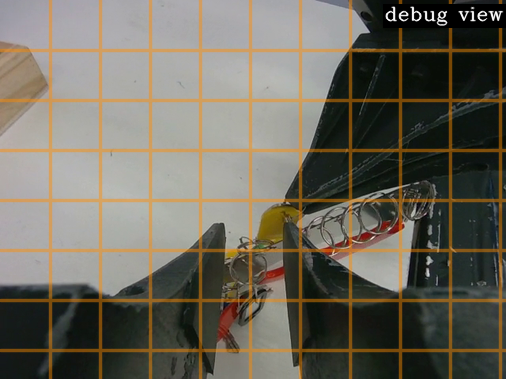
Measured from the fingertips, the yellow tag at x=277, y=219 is 2.0 cm away.
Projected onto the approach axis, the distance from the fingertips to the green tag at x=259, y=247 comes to 0.5 cm.
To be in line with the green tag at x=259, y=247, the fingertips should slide 0.3 cm right.
